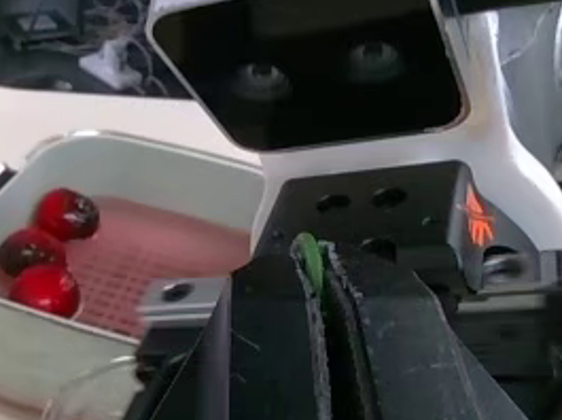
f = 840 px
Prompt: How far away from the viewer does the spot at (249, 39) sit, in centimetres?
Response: 11.7 centimetres

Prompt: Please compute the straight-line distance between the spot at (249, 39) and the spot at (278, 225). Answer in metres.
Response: 0.039 metres

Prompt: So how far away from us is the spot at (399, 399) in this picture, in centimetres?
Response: 6.6 centimetres

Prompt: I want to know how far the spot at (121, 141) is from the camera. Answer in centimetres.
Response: 44.6 centimetres

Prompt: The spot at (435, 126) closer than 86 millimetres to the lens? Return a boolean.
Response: false

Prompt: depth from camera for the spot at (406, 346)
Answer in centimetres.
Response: 7.2 centimetres

